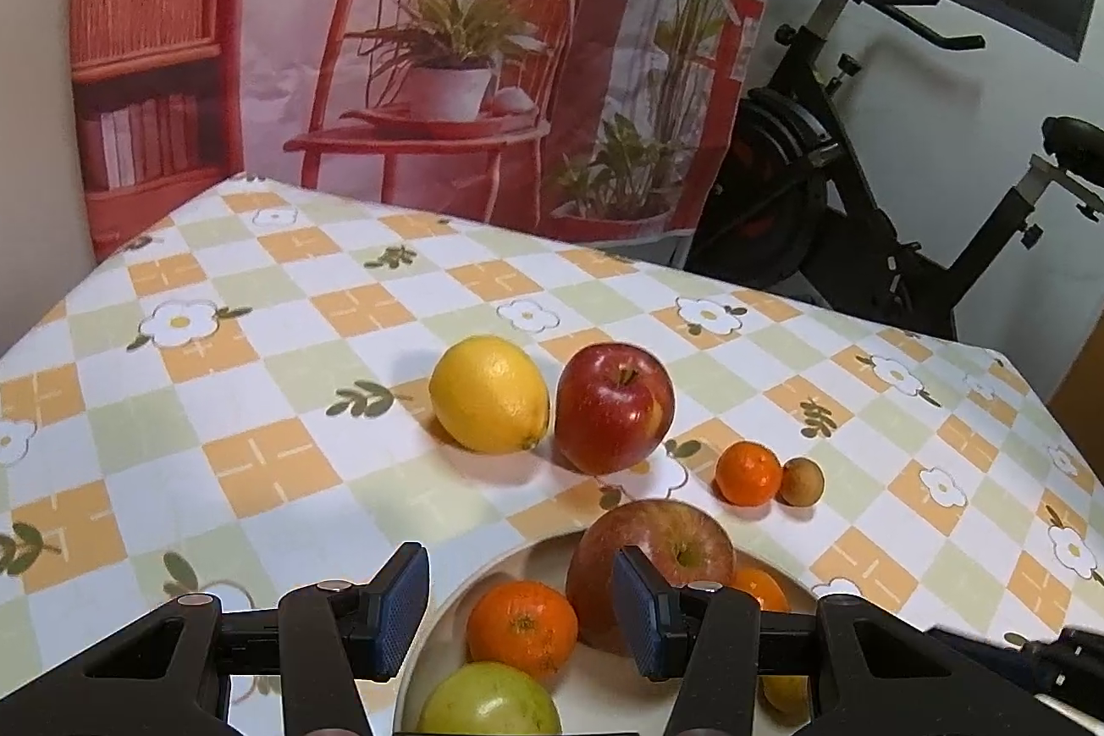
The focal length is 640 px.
What width must the gripper clear to close on the yellow lemon at column 489, row 396 (m)? A rough figure will do.
Answer: 0.06 m
gripper aperture needed for the red apple at column 616, row 396 (m)? A rough figure will do.
Answer: 0.06 m
How far is it from the green round fruit at column 485, row 698 over to the yellow lemon at column 489, row 396 (m)? A rough figure will do.
Answer: 0.15 m
